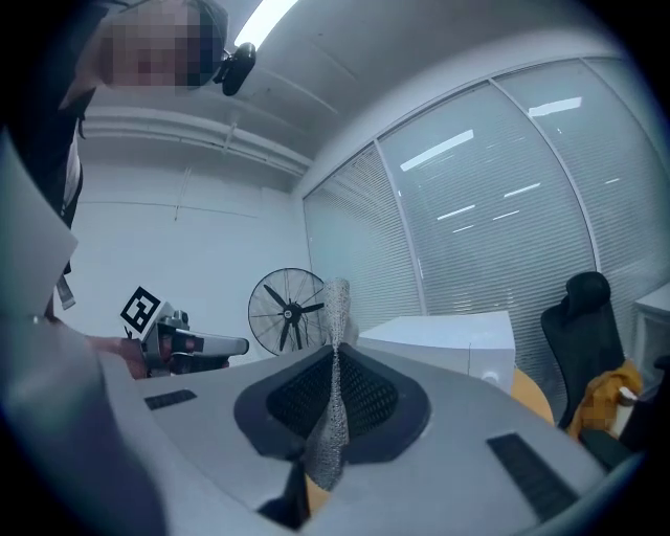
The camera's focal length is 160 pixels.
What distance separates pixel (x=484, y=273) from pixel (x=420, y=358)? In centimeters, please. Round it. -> 70
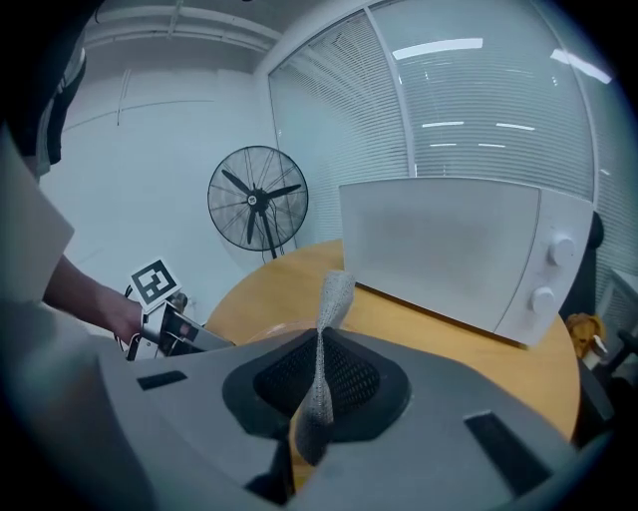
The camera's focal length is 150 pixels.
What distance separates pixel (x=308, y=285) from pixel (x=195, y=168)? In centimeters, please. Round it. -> 131
